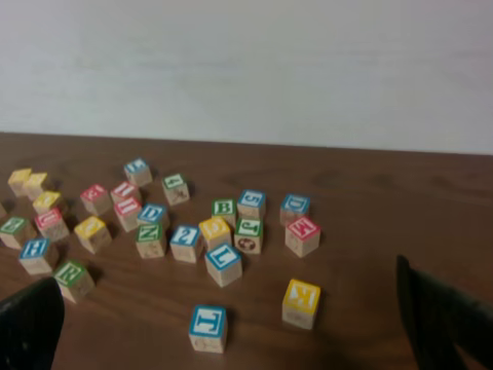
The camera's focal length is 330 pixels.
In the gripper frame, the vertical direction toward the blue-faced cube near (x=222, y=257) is down.
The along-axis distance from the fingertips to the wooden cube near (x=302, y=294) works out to 17.5 cm.
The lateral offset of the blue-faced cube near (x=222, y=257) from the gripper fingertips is 0.4 cm to the left.
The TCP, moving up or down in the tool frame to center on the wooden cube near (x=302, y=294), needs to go 15.8 cm down.
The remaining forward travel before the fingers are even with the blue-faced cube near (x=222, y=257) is 22.6 cm.
